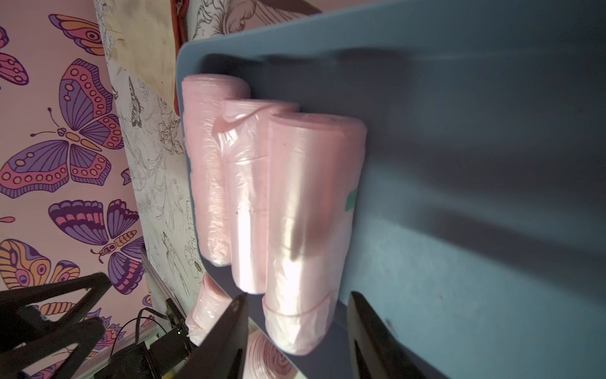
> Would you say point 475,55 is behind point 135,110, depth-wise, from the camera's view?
Nope
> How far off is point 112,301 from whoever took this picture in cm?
63.6 centimetres
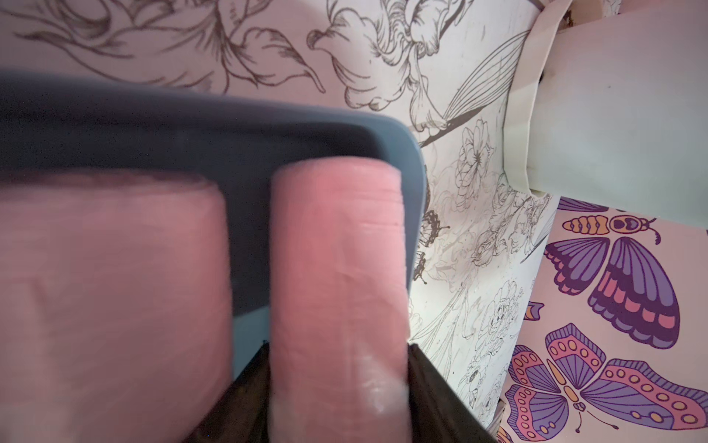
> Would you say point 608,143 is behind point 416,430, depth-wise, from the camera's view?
Yep
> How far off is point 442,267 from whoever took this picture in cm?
19.7 centimetres
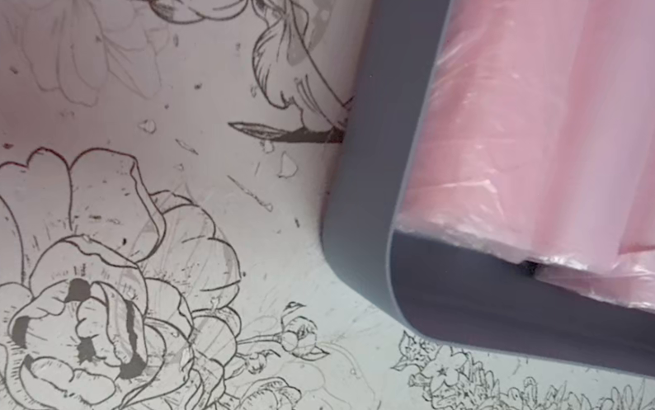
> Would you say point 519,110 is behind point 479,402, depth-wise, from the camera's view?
Nope
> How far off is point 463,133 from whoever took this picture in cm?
16.4 centimetres
